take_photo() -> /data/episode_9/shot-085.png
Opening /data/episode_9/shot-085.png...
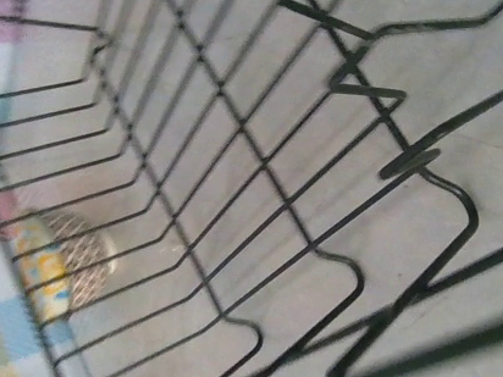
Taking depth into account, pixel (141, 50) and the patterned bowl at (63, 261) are 19cm apart.
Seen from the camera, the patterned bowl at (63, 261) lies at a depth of 43cm.
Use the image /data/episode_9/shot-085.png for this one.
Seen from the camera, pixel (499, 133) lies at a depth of 19cm.
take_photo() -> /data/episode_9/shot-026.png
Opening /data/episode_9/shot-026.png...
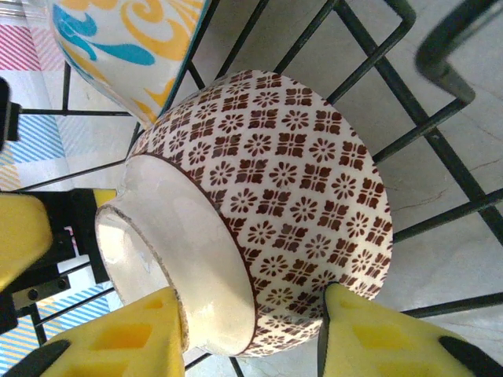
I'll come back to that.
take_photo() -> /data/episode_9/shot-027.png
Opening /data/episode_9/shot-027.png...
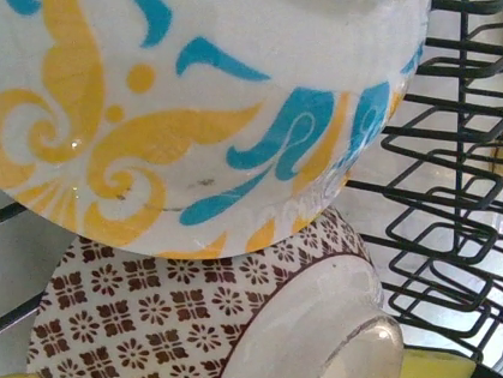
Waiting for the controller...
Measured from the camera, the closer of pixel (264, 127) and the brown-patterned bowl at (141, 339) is pixel (264, 127).
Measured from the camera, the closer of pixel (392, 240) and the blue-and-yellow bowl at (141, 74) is the blue-and-yellow bowl at (141, 74).
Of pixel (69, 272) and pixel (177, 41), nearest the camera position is pixel (177, 41).
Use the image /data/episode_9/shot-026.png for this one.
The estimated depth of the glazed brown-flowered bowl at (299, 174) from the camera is 8cm.
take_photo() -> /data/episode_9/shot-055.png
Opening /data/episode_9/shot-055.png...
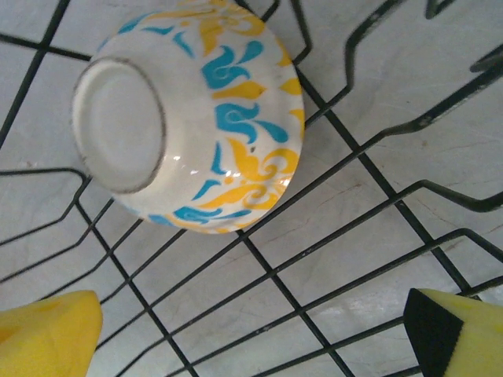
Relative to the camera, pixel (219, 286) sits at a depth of 22cm.
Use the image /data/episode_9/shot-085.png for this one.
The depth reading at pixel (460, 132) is 20cm.
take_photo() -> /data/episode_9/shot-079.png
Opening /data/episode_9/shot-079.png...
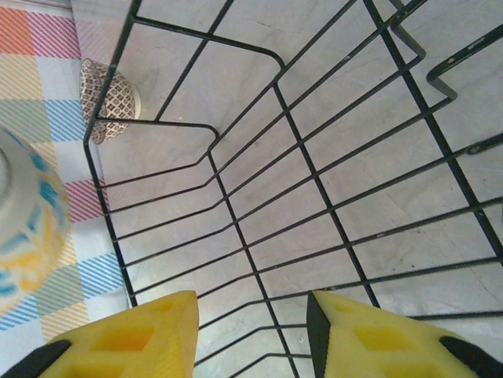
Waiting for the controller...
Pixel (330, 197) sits 24cm from the camera.
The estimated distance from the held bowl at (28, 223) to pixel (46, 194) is 2cm.
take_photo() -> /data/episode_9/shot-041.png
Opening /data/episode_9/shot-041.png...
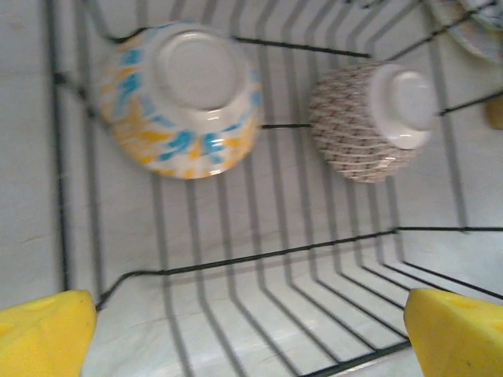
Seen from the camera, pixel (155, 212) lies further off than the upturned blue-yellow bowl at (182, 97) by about 6cm.
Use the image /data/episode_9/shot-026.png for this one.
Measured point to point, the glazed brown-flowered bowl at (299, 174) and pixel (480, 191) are 7cm apart.
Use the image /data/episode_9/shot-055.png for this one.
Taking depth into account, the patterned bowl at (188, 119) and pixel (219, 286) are 15cm apart.
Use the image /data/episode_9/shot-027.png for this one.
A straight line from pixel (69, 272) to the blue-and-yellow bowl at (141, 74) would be 6cm long.
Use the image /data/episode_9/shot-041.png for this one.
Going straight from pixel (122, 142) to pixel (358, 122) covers 18cm.
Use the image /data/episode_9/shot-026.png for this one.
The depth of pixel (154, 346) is 6cm.
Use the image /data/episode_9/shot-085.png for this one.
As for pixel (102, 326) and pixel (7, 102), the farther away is pixel (7, 102).
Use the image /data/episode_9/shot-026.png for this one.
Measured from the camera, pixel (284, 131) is 8cm away.
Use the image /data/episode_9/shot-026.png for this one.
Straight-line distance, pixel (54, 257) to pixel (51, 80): 45cm.
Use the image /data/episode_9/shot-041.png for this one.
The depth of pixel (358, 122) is 25cm.
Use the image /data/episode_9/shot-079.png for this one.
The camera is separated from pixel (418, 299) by 20cm.
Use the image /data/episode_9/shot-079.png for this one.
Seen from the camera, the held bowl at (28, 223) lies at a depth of 15cm.
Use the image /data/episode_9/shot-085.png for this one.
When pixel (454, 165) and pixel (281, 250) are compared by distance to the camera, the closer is pixel (454, 165).
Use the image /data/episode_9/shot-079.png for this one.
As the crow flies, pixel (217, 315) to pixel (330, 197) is 24cm.
